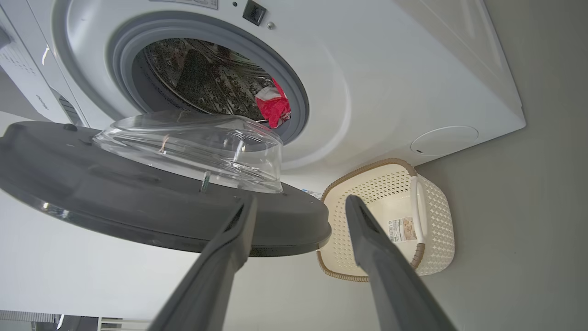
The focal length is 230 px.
Q1. Compared with the grey gasket at 298,105, is the spot at 224,19 closer to the camera?
A1. Yes.

Q2. Please tell me the depth of the machine at 390,82 as seen from the camera. Use centimeters.
A2. 30.3 cm.

Q3. Work out how far the spot at 290,291 is from the camera's viewpoint. Use centimeters.
A3. 85.8 cm.

Q4. How far off is the spot at 505,49 from the basket at 436,212, in centimeters?
A4. 36.7 cm.

Q5. Range to the basket at 436,212, in centimeters?
A5. 39.4 cm.

Q6. Say which is nearer to the lens: the spot at 417,66 or the spot at 441,248.
A6. The spot at 417,66.

